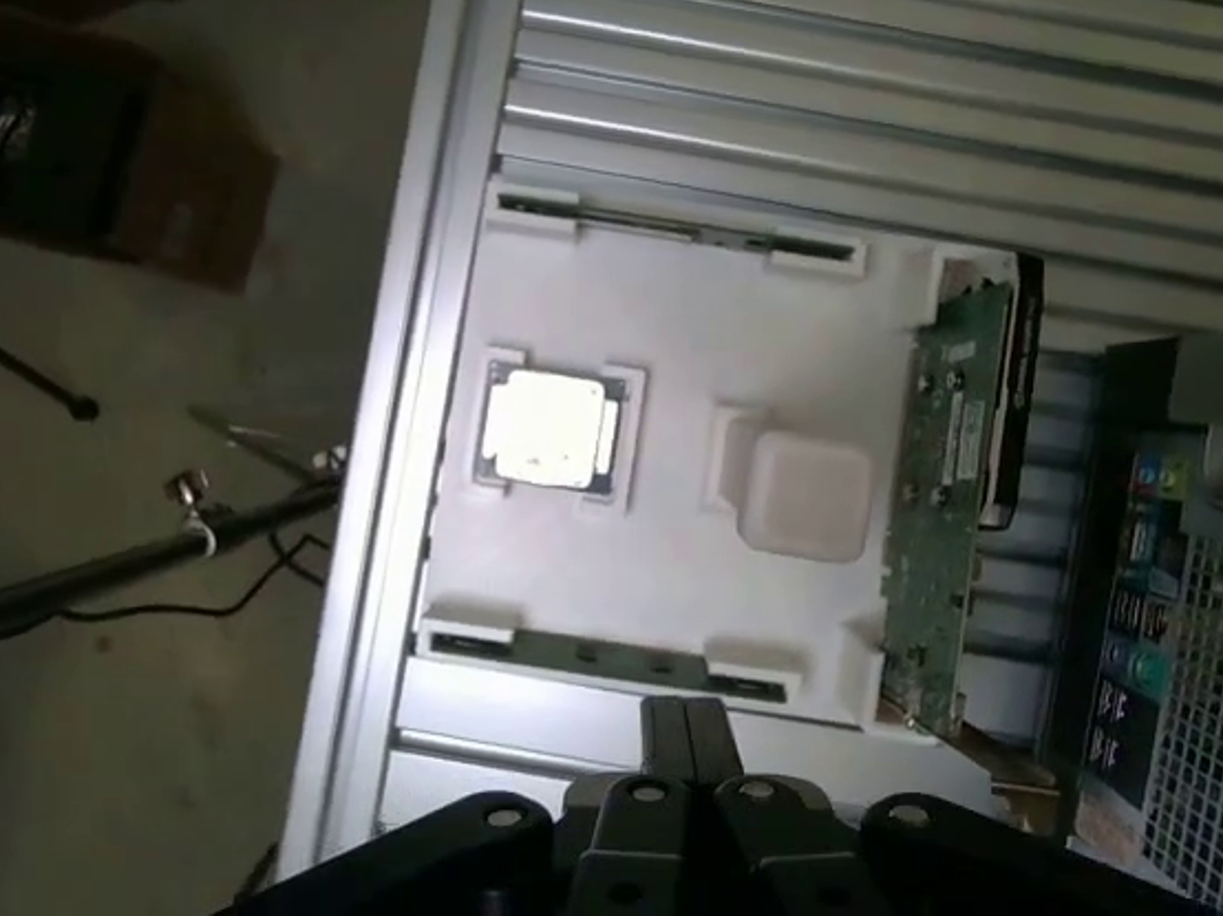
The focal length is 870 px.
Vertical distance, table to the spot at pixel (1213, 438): 0.060m.
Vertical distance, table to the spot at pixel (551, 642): 0.015m.
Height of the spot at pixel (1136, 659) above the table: 0.040m.
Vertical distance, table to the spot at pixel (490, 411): 0.020m.
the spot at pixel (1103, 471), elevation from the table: 0.018m.
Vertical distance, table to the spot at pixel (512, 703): 0.000m.
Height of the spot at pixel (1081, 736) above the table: 0.018m.
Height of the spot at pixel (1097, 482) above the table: 0.017m.
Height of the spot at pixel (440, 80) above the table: 0.000m.
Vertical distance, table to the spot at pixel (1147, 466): 0.028m.
